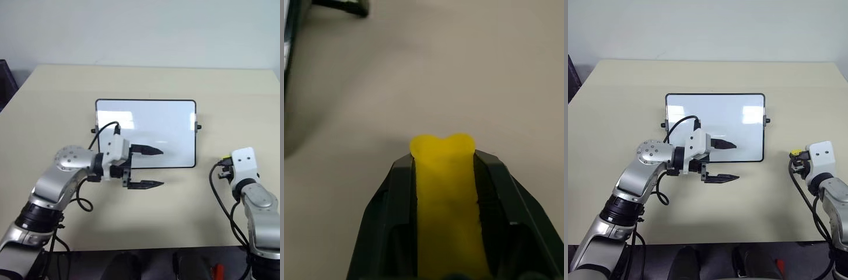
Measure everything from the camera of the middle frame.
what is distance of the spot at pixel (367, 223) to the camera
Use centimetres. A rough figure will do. About 6 centimetres from the camera.
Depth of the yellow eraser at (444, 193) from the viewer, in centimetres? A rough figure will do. Depth: 8 centimetres.
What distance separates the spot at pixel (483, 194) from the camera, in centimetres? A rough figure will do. Its depth is about 8 centimetres.
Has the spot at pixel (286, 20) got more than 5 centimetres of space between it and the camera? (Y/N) Y
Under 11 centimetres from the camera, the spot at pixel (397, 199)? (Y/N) Y
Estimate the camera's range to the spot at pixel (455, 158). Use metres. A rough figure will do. It's about 0.09 metres away.
